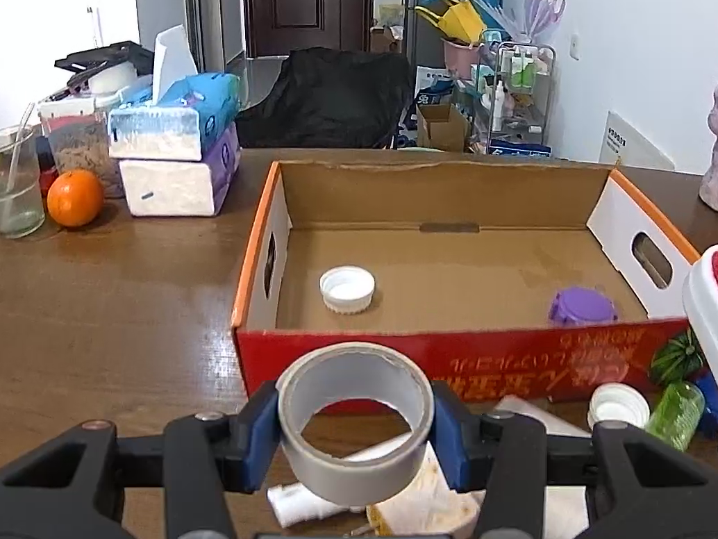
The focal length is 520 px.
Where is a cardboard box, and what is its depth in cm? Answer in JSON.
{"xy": [442, 126], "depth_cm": 223.1}
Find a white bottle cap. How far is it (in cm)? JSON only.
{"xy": [612, 402], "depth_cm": 29.7}
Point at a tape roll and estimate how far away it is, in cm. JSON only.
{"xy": [346, 371], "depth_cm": 15.2}
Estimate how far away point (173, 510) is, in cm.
6.7
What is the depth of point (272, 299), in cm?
37.6
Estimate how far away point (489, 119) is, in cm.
203.8
